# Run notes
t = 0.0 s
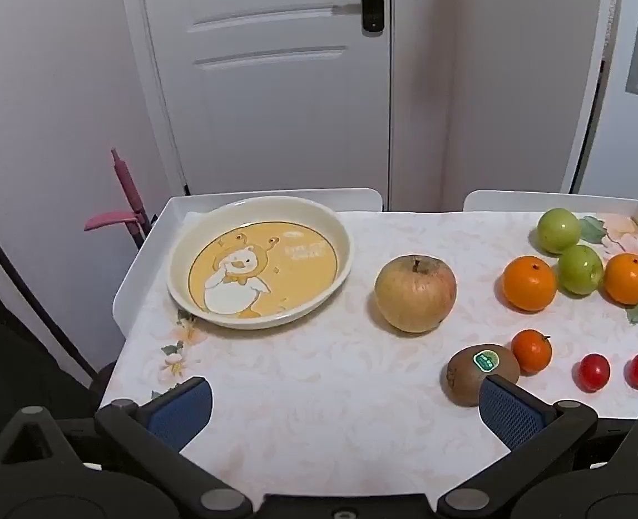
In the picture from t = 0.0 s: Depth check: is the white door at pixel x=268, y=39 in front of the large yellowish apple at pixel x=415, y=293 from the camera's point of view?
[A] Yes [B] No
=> B
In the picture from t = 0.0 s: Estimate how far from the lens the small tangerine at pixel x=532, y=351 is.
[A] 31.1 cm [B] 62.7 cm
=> A
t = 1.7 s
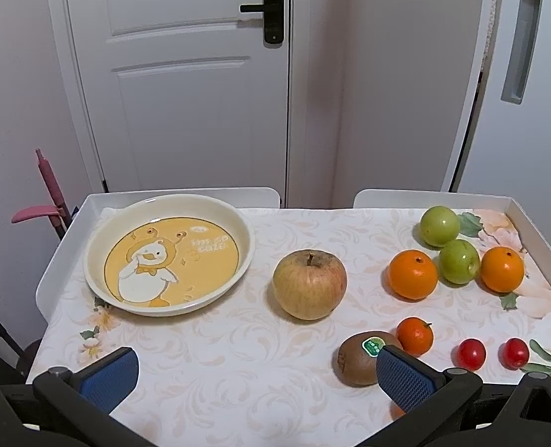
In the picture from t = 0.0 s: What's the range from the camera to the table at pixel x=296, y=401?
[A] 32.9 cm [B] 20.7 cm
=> A
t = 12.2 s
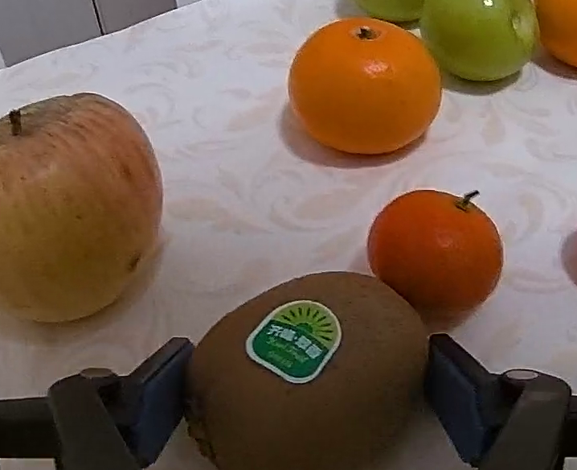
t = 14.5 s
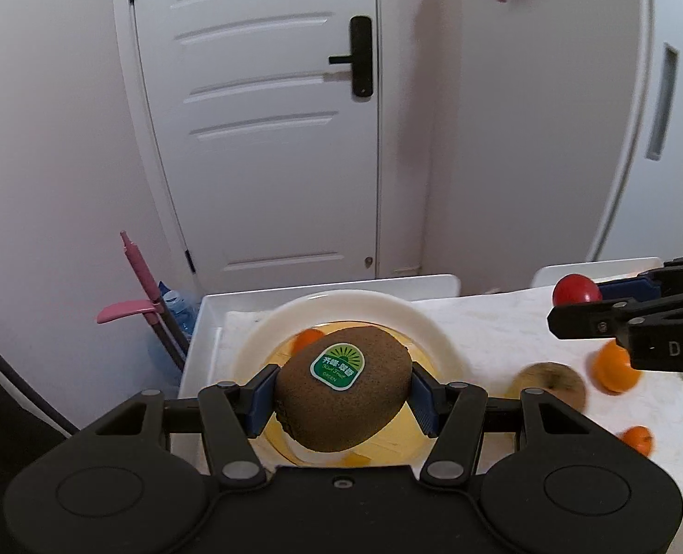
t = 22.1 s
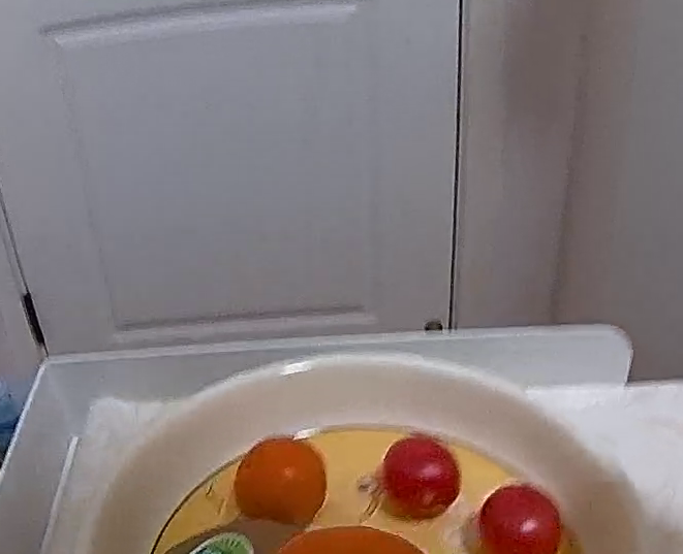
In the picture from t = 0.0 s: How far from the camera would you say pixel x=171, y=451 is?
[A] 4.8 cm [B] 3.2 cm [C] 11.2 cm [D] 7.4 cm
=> D
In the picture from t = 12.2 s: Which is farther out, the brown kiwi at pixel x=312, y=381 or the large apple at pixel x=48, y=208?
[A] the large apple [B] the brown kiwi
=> A
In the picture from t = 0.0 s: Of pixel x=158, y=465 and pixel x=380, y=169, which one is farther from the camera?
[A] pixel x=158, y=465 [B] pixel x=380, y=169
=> B
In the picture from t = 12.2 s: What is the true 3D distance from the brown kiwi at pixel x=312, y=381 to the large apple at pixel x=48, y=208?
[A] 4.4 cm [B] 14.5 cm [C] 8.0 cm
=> C
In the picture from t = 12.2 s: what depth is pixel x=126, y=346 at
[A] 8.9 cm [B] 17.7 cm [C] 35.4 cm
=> B
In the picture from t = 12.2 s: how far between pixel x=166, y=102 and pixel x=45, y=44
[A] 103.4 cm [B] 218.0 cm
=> A
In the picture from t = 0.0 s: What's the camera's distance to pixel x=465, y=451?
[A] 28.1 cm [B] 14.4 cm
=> A
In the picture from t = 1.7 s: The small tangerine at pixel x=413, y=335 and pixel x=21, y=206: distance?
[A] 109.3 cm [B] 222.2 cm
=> A
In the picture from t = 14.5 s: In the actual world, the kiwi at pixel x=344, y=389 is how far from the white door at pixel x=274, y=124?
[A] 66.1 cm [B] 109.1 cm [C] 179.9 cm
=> B
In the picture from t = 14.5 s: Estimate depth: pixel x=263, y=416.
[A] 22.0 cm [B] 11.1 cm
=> B
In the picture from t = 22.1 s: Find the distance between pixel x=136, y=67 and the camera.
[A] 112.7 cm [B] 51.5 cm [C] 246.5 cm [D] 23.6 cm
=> A
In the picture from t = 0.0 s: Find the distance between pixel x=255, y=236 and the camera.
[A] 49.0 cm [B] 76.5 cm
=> A
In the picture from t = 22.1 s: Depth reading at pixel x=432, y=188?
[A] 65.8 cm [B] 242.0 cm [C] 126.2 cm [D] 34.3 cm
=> C
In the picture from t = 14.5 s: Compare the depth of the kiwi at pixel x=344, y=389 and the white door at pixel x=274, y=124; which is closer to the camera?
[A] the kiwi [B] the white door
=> A
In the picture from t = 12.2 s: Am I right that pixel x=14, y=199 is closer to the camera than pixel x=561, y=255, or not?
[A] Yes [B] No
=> A
